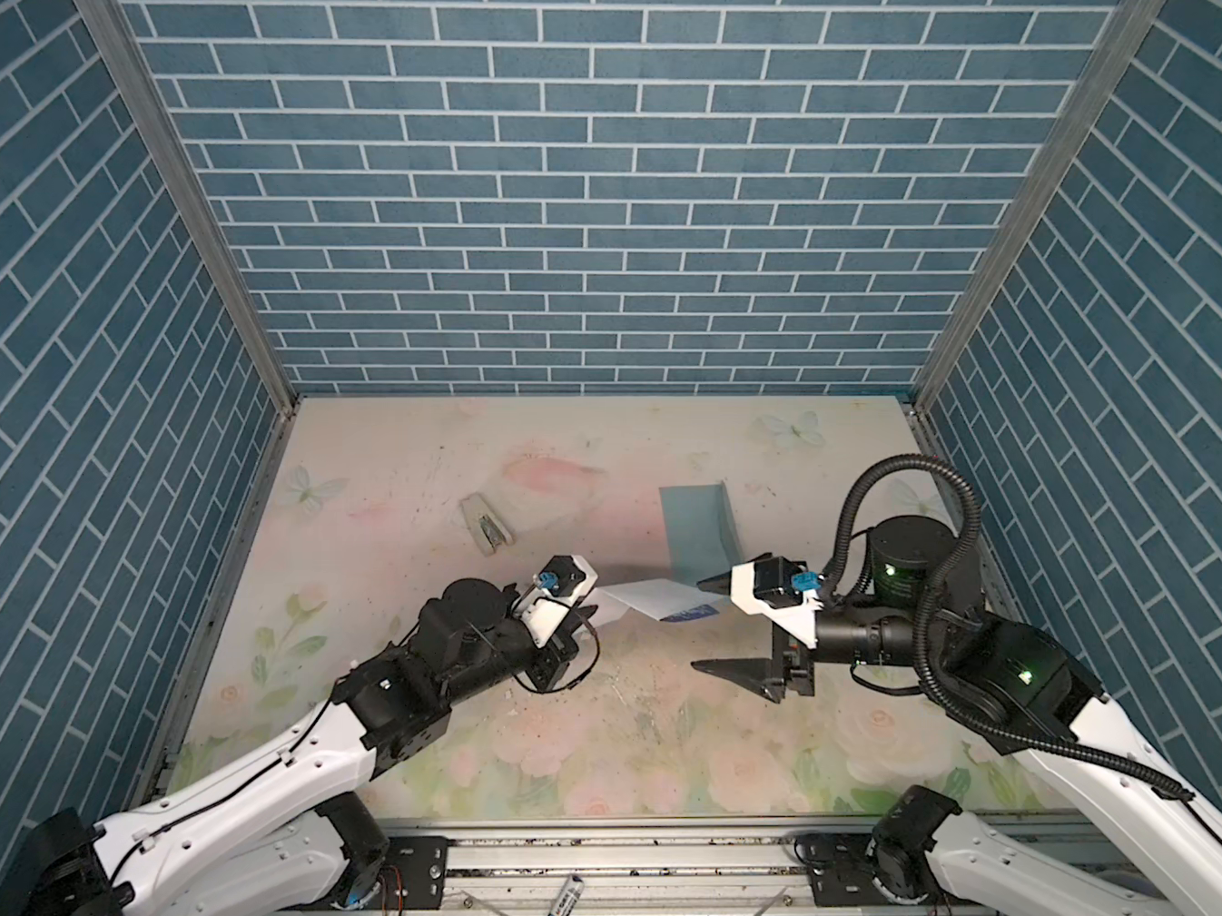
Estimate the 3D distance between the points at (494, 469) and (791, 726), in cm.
59.6
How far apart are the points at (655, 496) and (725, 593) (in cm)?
48.0
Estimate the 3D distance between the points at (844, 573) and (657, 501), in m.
0.603
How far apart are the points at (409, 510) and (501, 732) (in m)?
0.390
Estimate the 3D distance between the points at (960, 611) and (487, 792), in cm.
58.8
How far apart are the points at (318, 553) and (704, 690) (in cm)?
61.1
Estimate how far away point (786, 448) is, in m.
1.181
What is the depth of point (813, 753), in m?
0.843
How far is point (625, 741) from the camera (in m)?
0.852
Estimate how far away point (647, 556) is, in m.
1.023
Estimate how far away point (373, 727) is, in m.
0.542
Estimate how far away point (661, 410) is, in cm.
123.3
